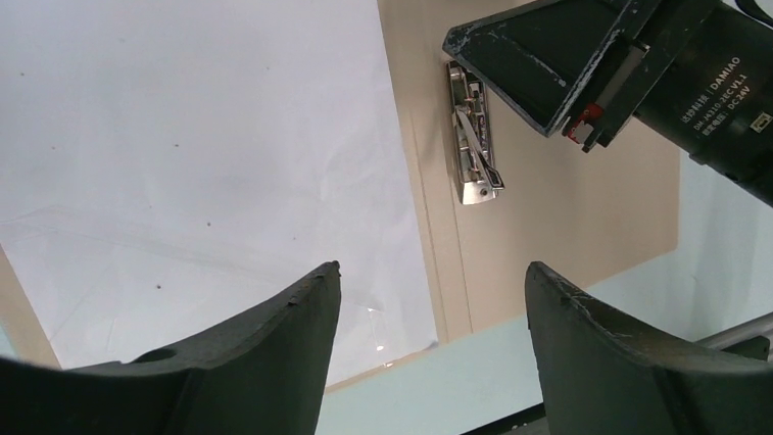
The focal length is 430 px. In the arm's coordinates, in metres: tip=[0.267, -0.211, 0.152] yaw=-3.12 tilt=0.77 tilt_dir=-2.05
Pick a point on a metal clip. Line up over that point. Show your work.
Metal clip: at (479, 180)
Where the gripper would land: (329, 198)
Gap right in the picture ~ 0.108 m
Gap up in the picture ~ 0.006 m
Picture right, in the arm's axes = (cos(yaw), sin(yaw)) = (cos(-3.12), sin(-3.12)) = (-1.000, -0.022)
Picture up, in the arm's axes = (-sin(yaw), cos(yaw)) = (0.022, -1.000)
Move = gap right * picture right + gap up * picture up = 0.108 * (-1.000, -0.022) + 0.006 * (0.022, -1.000) = (-0.108, -0.008) m
New position = tip + move = (0.267, -0.211) + (-0.108, -0.008) = (0.159, -0.219) m
Length of the move = sqrt((-0.108)**2 + (-0.008)**2) = 0.108 m
Lined up before the move (within 0.02 m)? 0.108 >= 0.02, so no
